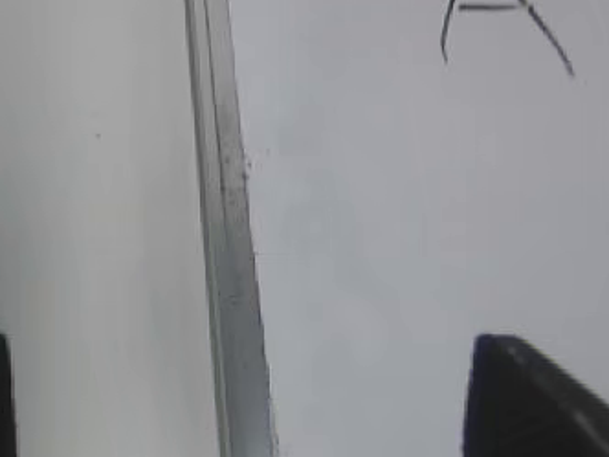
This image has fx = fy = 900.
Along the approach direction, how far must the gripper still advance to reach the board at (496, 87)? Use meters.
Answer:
Looks like 0.281 meters.
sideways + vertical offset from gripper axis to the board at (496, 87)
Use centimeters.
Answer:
The gripper should go 12.3 centimeters to the right and 3.9 centimeters down.
